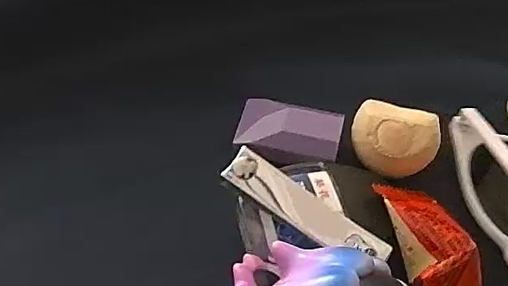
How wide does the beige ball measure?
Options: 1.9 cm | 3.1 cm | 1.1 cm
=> 3.1 cm
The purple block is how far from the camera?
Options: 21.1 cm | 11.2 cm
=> 21.1 cm
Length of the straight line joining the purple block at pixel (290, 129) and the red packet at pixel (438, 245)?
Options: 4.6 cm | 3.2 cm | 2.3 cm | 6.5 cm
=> 6.5 cm
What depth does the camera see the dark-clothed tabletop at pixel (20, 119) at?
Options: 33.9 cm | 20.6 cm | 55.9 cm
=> 20.6 cm
